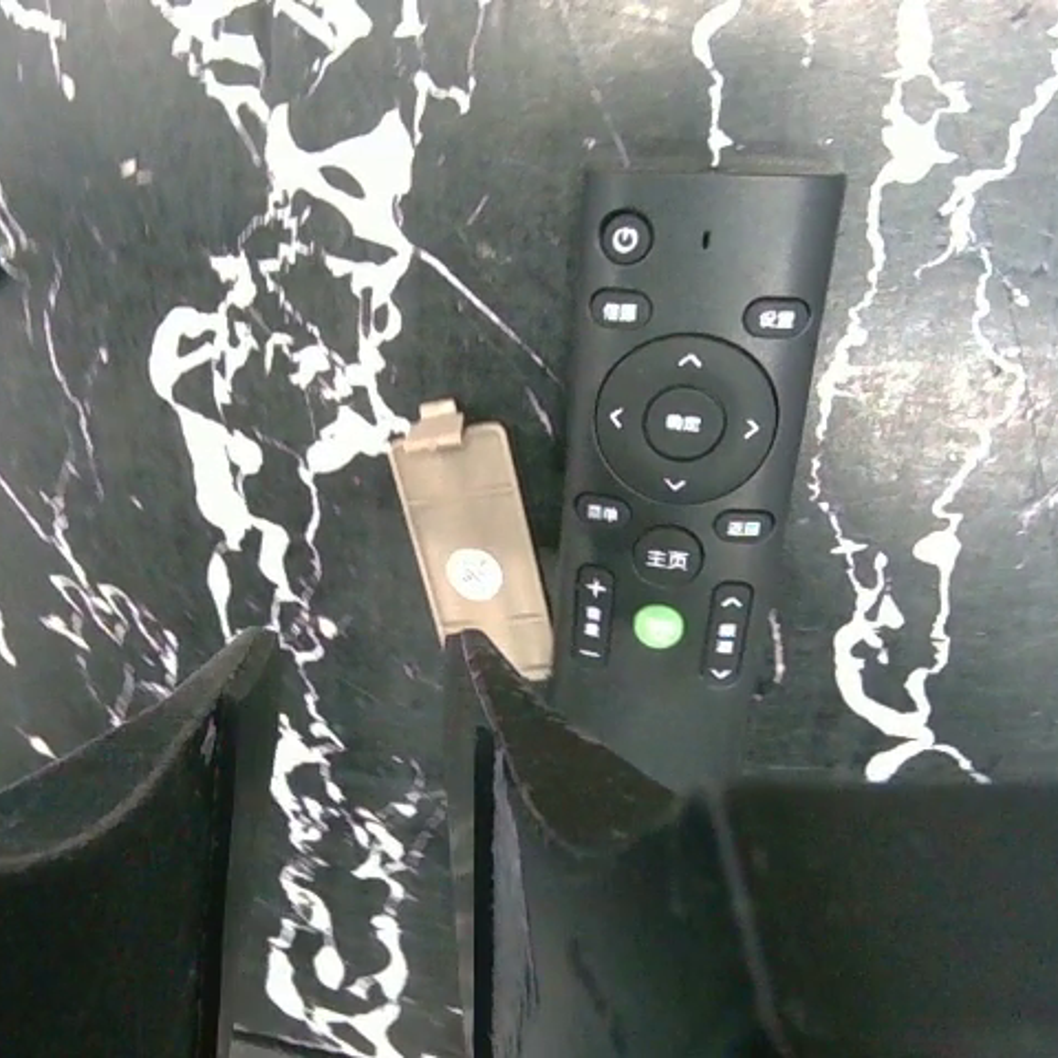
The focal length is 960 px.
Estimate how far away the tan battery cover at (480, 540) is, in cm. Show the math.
Physical size ≈ 2.4 cm
Endpoints: (418, 557), (527, 529)
Size in pixels = √((527 - 418)² + (557 - 529)²) = 113 px
Distance = focal length × physical size / size in pixels = 960 × 2.4 / 113 = 20.4 cm
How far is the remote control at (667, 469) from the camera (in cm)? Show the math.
Physical size ≈ 3.8 cm
Endpoints: (568, 456), (791, 486)
Size in pixels = √((791 - 568)² + (486 - 456)²) = 225 px
Distance = focal length × physical size / size in pixels = 960 × 3.8 / 225 = 16.2 cm
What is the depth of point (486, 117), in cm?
16.2
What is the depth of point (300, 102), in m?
0.169
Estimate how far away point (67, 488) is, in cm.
21.8
